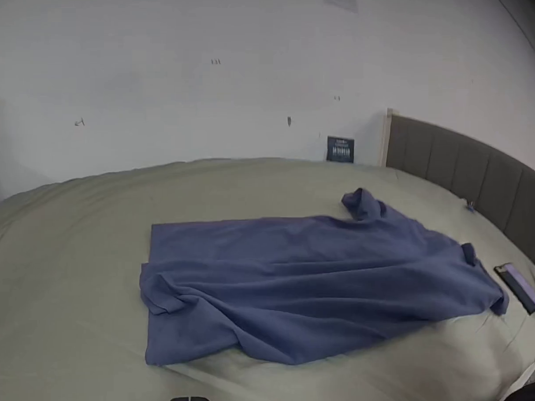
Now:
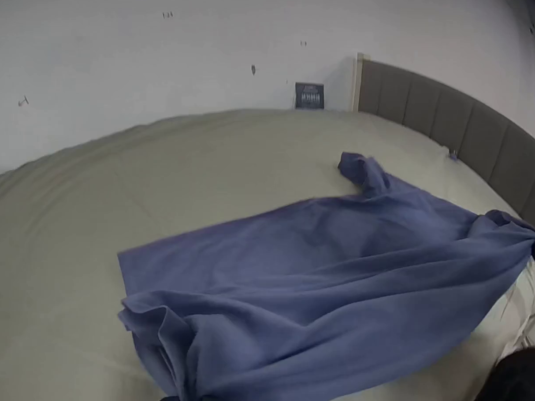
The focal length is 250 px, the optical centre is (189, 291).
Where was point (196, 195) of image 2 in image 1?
[218, 220]
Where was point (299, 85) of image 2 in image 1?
[330, 139]
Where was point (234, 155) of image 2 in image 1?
[258, 193]
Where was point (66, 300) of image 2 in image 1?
[88, 282]
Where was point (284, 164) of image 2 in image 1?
[301, 203]
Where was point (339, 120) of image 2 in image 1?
[364, 171]
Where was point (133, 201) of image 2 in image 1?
[162, 218]
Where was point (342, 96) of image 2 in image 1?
[371, 152]
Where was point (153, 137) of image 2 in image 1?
[190, 172]
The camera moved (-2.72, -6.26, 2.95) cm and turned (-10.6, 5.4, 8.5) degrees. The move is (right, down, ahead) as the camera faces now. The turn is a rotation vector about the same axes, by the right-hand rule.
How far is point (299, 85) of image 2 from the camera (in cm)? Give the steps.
Match in image 1: (330, 139)
Lens distortion: too large to triangulate
Estimated depth ≈ 84.8 cm
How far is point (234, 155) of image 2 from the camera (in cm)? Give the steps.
Match in image 1: (258, 193)
Lens distortion: too large to triangulate
Estimated depth ≈ 50.9 cm
